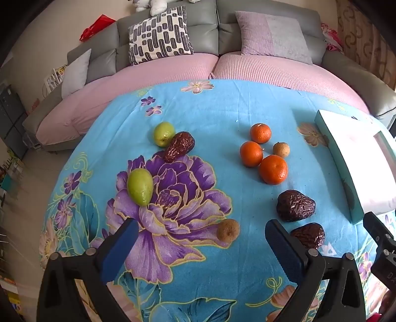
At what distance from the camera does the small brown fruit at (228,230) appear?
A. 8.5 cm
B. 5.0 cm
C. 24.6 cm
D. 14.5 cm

D. 14.5 cm

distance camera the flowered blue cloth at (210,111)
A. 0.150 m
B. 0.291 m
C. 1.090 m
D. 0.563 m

B. 0.291 m

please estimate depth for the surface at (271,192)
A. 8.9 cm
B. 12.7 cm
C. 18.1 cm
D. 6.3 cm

C. 18.1 cm

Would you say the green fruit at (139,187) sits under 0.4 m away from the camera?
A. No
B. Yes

B. Yes

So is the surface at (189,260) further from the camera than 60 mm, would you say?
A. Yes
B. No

A. Yes

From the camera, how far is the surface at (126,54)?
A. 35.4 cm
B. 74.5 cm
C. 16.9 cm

B. 74.5 cm

